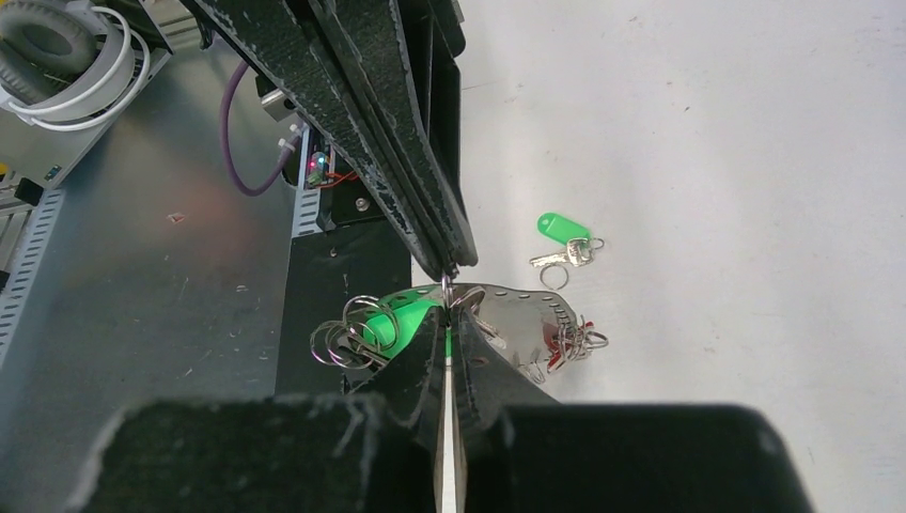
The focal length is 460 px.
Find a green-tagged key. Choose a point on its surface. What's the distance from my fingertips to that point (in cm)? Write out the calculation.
Where the fingertips would meet: pixel (449, 315), depth ~ 14.9 cm
Green-tagged key: pixel (558, 229), depth ~ 40.3 cm
Forward = object depth - fingertip depth = 40.3 - 14.9 = 25.4 cm
Right of the fingertips ~ 9.2 cm
Down from the fingertips ~ -4.5 cm
Straight-line distance = sqrt(forward**2 + right**2 + down**2) = sqrt(25.4**2 + 9.2**2 + (-4.5)**2) = 27.4 cm
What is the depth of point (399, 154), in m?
0.119
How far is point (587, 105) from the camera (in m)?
0.456
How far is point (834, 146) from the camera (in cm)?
38.1
